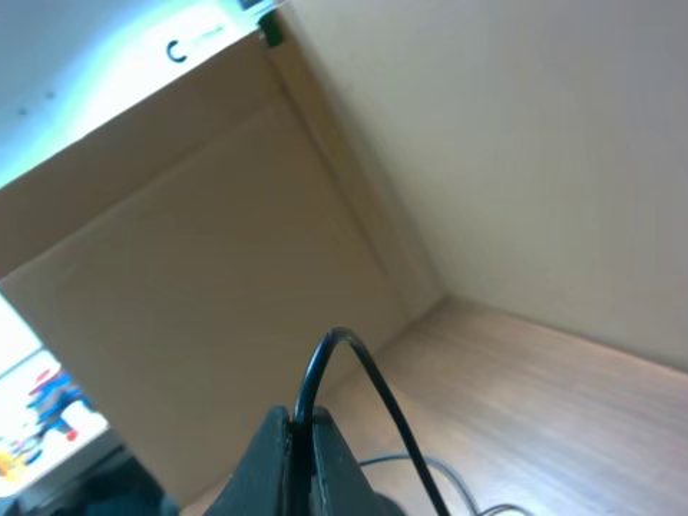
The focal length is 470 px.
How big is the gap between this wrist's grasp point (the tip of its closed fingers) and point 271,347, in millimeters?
951

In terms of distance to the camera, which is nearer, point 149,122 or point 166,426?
point 149,122

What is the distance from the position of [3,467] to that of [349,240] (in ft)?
6.400

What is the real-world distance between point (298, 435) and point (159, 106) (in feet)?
3.068

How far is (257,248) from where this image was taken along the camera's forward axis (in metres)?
0.988

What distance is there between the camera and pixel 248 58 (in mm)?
932

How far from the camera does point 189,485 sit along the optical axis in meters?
0.982

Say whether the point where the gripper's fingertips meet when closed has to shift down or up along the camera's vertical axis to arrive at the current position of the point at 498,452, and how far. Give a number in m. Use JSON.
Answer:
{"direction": "down", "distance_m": 0.262}

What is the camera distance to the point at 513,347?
912 mm

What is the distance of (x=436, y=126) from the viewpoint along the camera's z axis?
0.825m

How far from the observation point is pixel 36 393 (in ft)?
6.621

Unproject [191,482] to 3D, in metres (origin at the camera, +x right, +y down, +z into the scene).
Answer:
(-0.333, 0.489, 0.982)

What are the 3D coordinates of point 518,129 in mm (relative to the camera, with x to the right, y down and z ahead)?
(245, -182, 682)

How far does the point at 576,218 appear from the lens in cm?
70.0

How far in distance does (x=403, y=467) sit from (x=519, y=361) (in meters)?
0.284

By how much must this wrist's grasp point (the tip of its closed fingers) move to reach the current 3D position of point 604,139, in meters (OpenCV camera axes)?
(0.319, -0.177, 0.491)

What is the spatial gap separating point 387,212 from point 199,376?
55.7 centimetres

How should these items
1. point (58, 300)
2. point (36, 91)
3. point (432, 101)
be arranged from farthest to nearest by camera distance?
point (36, 91)
point (58, 300)
point (432, 101)

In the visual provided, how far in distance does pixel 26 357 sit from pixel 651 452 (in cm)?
237.4

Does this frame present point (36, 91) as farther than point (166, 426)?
Yes

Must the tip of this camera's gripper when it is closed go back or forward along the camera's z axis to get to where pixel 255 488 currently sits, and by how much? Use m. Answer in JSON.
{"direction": "back", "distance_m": 0.034}

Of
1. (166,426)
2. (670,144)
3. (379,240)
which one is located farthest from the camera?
(379,240)

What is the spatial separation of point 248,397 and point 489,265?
581 mm

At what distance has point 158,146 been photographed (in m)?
0.895

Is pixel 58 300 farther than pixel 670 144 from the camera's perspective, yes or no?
Yes

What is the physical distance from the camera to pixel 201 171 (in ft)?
3.051

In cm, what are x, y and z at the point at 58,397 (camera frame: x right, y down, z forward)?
(-128.5, 63.0, 196.8)
